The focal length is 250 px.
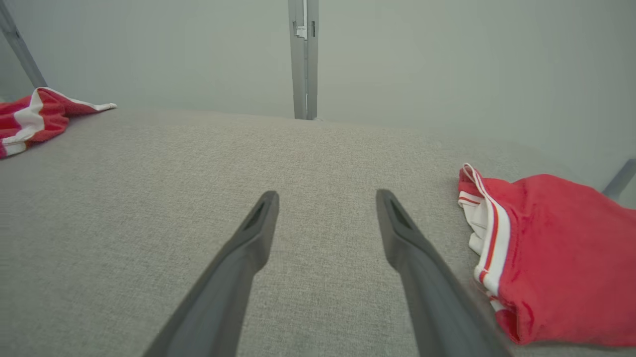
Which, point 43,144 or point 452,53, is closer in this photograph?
point 43,144

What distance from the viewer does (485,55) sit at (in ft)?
1.749

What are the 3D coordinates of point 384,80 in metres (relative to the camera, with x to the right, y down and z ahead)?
(0.165, -0.240, 0.599)

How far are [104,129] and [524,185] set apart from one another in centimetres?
57.6

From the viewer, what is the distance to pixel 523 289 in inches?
6.41

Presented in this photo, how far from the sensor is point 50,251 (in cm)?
19.9

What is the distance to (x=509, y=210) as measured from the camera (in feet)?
0.678

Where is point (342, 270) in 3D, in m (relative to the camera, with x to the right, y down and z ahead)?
(0.020, 0.074, 0.195)

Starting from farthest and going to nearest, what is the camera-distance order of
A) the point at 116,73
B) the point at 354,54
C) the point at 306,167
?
1. the point at 116,73
2. the point at 354,54
3. the point at 306,167

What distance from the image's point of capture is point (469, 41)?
0.523 m

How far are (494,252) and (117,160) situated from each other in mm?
420

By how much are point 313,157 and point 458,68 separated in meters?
0.467

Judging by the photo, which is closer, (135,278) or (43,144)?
(135,278)

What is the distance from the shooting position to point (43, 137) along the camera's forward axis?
1.116 feet

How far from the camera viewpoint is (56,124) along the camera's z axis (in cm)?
36.1

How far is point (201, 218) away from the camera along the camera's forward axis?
0.232 m

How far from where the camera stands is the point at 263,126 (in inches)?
15.67

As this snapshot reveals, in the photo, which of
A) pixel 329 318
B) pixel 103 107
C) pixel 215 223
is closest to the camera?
pixel 329 318

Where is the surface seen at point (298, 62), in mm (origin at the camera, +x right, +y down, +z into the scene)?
(-47, -288, 607)

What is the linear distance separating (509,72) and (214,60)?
28.26 inches

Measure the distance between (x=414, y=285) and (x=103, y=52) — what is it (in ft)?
3.202

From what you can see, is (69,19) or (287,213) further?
(69,19)

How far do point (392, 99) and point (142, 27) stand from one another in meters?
0.675
